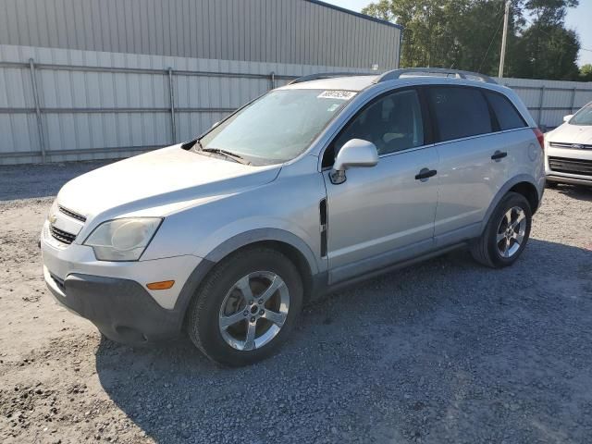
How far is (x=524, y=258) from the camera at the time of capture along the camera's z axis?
5301mm

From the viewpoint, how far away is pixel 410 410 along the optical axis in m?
2.79

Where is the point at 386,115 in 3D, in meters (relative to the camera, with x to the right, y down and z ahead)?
(0.69, -0.82, 3.84)

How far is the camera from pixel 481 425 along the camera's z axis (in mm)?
2666

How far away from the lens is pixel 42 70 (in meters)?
10.7

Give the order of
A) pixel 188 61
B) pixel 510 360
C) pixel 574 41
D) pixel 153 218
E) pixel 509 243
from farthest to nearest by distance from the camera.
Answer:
1. pixel 574 41
2. pixel 188 61
3. pixel 509 243
4. pixel 510 360
5. pixel 153 218

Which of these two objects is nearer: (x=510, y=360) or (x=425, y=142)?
(x=510, y=360)

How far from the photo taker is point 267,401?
2.86 metres

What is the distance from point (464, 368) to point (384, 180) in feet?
4.55

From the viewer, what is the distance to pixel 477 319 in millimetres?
3887

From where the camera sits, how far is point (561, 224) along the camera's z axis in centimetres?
671

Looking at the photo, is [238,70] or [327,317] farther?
[238,70]

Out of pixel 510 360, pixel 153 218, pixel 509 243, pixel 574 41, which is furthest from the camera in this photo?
pixel 574 41

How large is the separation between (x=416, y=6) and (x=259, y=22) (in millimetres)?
36094

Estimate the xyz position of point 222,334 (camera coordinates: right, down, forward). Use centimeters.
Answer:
(-44, 68, 301)

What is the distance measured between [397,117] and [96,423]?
2928mm

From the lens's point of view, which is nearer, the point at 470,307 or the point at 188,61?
the point at 470,307

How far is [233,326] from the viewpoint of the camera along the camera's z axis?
3143mm

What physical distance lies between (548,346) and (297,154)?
2.20 metres

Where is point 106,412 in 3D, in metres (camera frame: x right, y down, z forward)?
(-1.04, 1.05, 2.76)

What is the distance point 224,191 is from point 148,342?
975mm

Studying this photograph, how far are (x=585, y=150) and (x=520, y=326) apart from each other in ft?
18.3

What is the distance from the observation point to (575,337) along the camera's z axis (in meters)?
3.63
